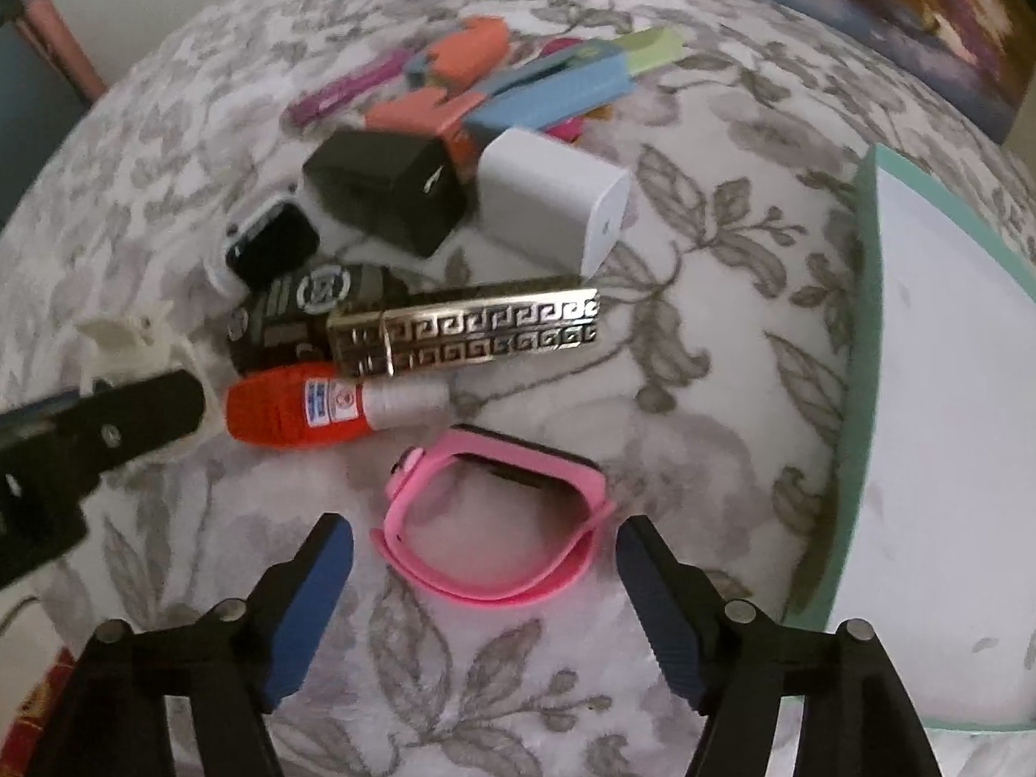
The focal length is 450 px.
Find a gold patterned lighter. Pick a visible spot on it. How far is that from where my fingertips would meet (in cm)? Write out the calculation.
Where the fingertips would meet: pixel (484, 523), depth ≈ 12.9 cm
Gold patterned lighter: pixel (478, 324), depth ≈ 12.6 cm
Ahead = object depth - fingertip depth = 12.6 - 12.9 = -0.3 cm
Right of the fingertips ≈ -0.2 cm
Down from the fingertips ≈ -5.8 cm
Total distance = √(ahead² + right² + down²) = √((-0.3)² + (-0.2)² + (-5.8)²) = 5.8 cm
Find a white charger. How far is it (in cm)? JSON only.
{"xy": [551, 201], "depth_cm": 12.2}
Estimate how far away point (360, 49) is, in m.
0.219
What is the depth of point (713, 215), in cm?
15.4
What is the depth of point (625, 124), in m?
0.175
